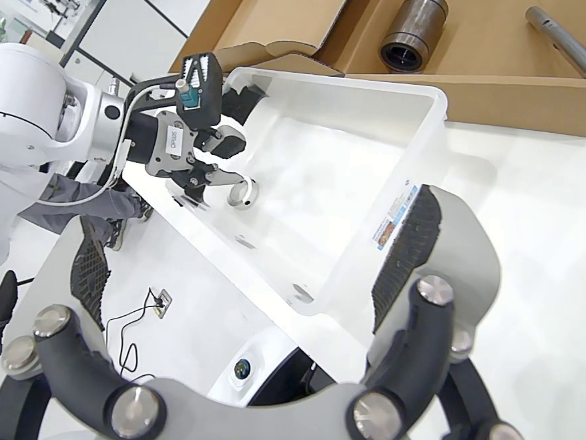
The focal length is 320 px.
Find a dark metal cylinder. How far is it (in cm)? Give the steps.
Position in the image: (413, 35)
Edges: (393, 20), (437, 43)
Span in pixels = √((437 - 393)² + (43 - 20)²) = 50 px
Physical span ≈ 5.6 cm
Distance from the camera = focal length × physical span / span in pixels = 320 × 5.6 / 50 = 35.8 cm
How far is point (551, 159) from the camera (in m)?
0.246
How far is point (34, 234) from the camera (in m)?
3.449
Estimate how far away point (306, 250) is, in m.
0.376
